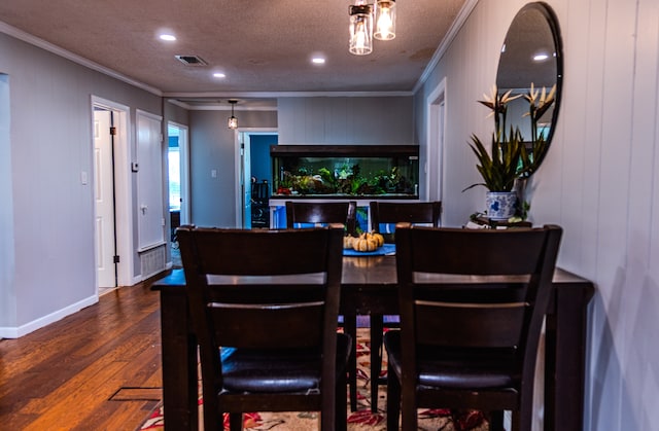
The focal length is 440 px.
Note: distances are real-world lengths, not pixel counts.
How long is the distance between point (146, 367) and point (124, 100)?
10.6ft

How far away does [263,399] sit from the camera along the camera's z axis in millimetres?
1184

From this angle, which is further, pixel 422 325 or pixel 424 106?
pixel 424 106

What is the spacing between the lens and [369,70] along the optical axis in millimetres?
4352

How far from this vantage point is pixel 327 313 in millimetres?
1130

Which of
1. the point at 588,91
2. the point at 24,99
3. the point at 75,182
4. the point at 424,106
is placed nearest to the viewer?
the point at 588,91

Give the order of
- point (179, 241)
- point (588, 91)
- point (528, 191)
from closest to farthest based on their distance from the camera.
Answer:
point (179, 241), point (588, 91), point (528, 191)

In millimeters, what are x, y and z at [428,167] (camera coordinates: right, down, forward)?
(1008, -491, 4445)

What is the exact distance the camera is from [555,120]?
5.38 feet

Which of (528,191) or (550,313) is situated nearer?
(550,313)

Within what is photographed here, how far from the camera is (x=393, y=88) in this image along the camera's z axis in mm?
5246

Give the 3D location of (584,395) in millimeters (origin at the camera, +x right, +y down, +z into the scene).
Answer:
(807, 570, 1387)

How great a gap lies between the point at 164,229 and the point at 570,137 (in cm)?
519

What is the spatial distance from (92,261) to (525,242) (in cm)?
422

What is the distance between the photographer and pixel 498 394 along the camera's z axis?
45.8 inches

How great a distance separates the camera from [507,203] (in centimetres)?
184

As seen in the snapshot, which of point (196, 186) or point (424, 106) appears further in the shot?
point (196, 186)

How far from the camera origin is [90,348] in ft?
9.95

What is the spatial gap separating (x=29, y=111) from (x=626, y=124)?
3.88m

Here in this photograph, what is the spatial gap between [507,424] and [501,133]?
136cm

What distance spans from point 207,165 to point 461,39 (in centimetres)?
487

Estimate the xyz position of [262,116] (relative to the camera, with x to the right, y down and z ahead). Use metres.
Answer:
(-1.07, -1.56, 6.92)

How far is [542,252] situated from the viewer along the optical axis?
1039 mm
